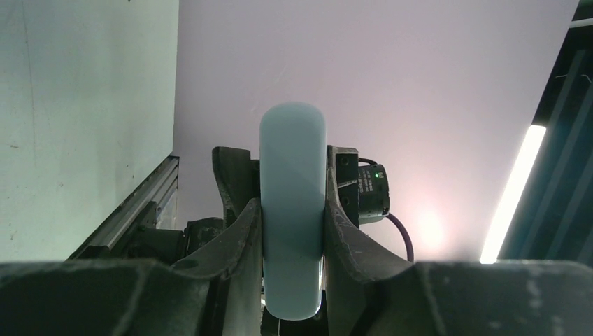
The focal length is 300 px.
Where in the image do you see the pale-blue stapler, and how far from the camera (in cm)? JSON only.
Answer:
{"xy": [292, 140], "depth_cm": 11.9}

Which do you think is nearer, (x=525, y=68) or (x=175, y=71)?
(x=175, y=71)

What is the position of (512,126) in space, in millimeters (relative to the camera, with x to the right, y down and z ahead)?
(588, -117, 817)

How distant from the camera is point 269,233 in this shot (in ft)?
0.424

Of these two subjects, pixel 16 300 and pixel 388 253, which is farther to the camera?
pixel 388 253

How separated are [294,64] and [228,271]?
2.188ft

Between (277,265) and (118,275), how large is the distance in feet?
0.349

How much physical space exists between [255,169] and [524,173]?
2185 millimetres

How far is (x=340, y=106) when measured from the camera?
28.60 inches

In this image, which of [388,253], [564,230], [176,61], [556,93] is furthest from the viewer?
[556,93]

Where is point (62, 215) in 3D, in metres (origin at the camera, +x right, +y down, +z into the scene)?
(-0.198, 0.039, 0.250)

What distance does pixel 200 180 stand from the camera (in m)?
0.730

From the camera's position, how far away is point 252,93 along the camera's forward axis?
68.5cm

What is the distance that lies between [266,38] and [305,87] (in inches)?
5.37

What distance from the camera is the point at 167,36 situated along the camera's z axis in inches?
20.12

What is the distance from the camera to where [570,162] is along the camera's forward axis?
1.657 meters

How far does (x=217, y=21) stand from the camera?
0.628 m

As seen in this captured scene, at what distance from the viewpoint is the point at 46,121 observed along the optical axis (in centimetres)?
21.7
